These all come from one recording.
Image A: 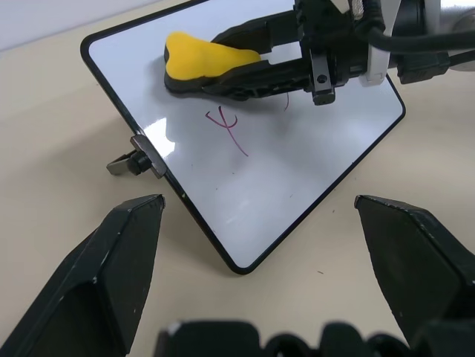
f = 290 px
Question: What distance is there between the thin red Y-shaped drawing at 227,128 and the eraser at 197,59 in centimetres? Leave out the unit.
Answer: 4.8

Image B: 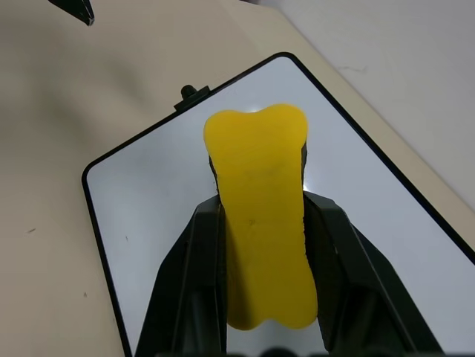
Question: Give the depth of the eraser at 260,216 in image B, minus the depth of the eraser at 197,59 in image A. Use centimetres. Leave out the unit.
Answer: -9.9

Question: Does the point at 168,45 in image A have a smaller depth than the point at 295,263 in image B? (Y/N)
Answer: N.

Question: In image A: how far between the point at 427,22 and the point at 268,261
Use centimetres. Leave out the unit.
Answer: 18.2

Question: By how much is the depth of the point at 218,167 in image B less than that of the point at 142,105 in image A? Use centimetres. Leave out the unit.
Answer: 8.1

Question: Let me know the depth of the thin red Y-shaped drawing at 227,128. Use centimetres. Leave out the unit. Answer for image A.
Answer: 20.2

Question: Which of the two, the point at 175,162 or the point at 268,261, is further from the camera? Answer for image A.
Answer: point at 268,261

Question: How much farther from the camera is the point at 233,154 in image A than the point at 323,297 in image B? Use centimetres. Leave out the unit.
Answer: 12.6

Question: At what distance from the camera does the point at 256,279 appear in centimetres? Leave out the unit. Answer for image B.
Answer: 8.3

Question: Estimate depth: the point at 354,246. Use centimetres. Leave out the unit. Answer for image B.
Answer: 6.8

